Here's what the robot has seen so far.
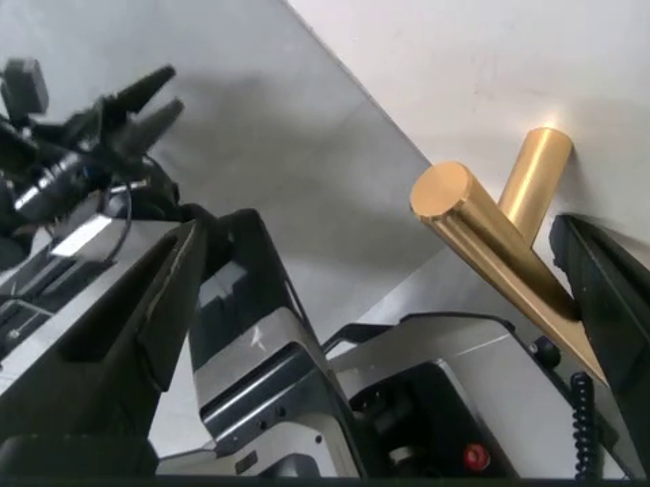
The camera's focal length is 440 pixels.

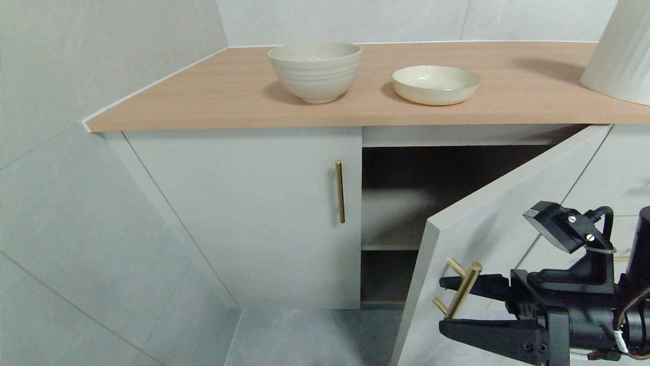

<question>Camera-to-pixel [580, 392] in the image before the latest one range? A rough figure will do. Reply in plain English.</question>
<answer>573 millimetres from the camera.</answer>
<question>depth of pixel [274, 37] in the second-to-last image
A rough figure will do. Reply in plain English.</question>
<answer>Pixel [274, 37] in the second-to-last image sits about 553 millimetres away.</answer>
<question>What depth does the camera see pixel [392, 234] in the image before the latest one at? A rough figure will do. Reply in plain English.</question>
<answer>Depth: 862 millimetres.</answer>
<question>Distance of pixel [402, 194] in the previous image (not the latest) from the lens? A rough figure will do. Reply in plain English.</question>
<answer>790 millimetres from the camera.</answer>
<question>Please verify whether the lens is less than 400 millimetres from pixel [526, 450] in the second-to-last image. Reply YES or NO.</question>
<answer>NO</answer>
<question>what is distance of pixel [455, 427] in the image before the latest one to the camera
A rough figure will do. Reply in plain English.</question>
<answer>Around 614 millimetres.</answer>
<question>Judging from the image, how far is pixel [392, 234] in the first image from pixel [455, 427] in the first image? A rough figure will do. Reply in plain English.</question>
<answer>Close to 374 millimetres.</answer>
